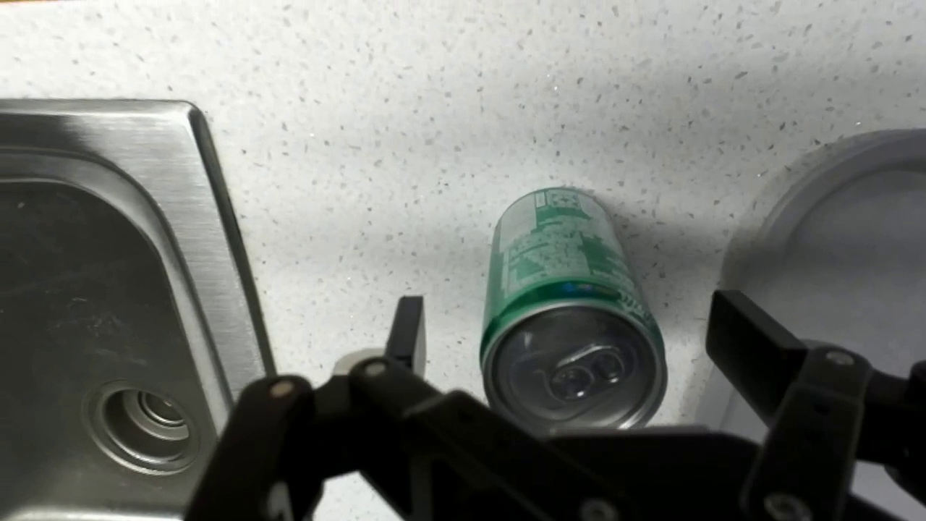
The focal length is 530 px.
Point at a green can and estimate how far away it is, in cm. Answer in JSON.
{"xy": [570, 349], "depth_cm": 15.4}
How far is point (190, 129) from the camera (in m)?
0.238
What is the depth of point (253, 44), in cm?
22.3
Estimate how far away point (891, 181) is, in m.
0.221
